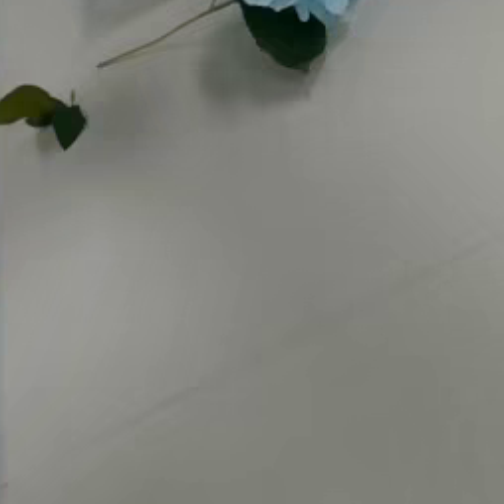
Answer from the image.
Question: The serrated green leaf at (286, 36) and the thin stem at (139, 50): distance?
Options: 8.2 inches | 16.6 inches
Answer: 8.2 inches

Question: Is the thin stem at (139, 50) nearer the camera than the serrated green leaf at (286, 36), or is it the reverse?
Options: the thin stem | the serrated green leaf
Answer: the serrated green leaf

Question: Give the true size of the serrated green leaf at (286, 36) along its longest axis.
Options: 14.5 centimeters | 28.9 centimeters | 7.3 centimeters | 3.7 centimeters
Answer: 7.3 centimeters

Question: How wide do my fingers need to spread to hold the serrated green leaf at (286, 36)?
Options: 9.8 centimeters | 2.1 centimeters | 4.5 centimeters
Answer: 4.5 centimeters

